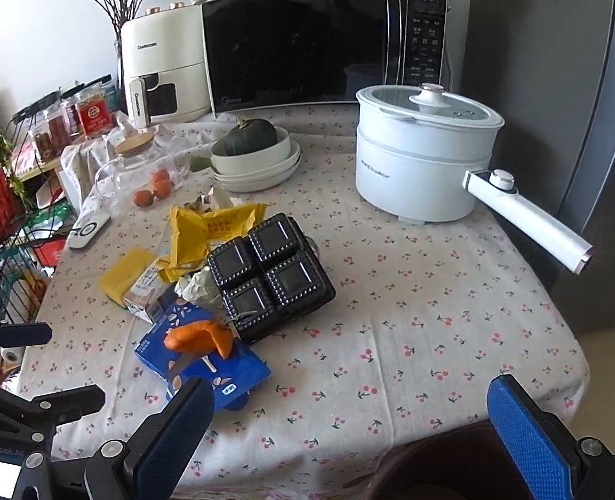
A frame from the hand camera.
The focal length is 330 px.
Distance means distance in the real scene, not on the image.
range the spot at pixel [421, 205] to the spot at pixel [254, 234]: 25.6 cm
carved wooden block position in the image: not visible
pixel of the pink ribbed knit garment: not in frame
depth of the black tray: 33.5 cm
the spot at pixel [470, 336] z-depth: 32.3 cm
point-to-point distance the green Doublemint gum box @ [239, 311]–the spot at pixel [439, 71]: not in view
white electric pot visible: yes
